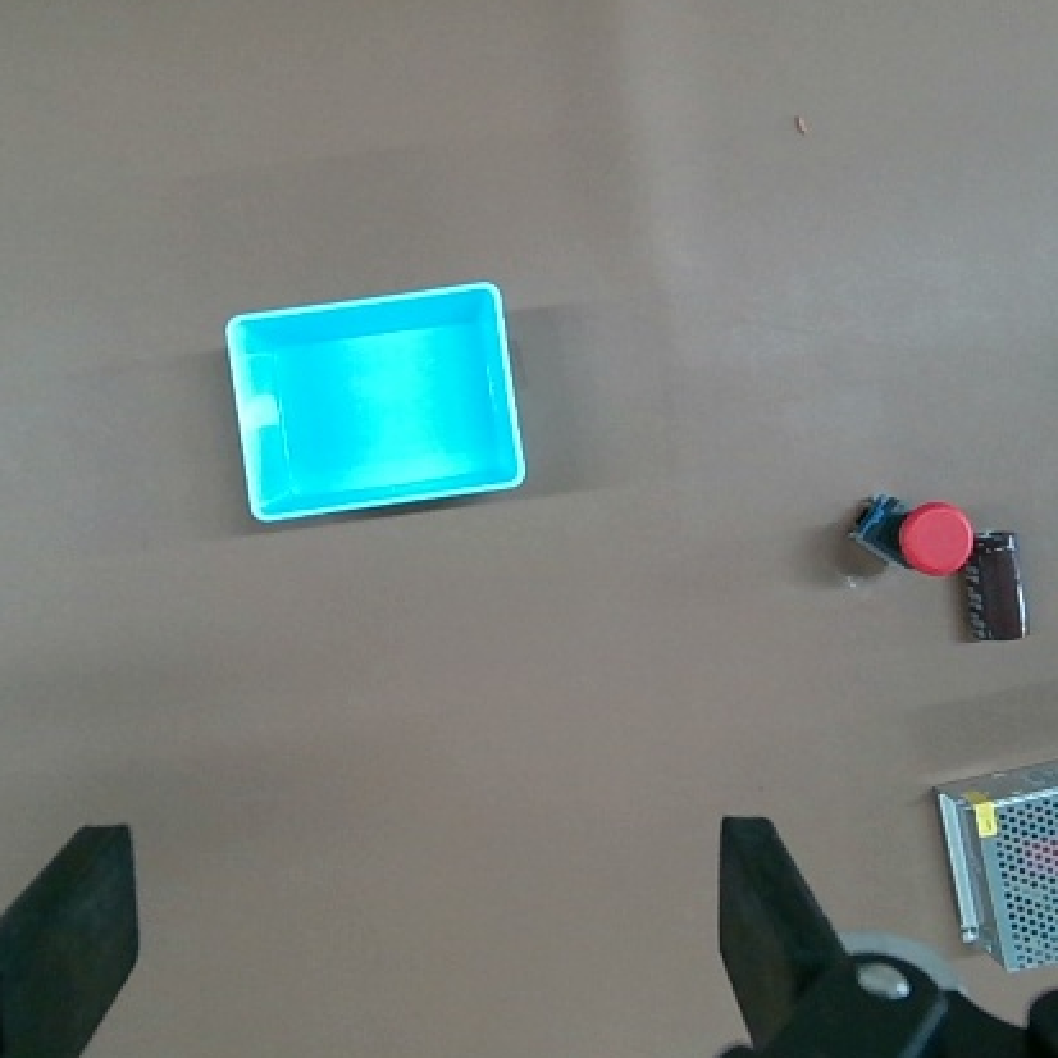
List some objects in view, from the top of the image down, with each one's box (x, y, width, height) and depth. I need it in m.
- blue plastic tray: [228, 284, 297, 239], 0.585 m
- red push button: [899, 502, 74, 74], 0.517 m
- black cylindrical capacitor: [963, 530, 64, 110], 0.575 m

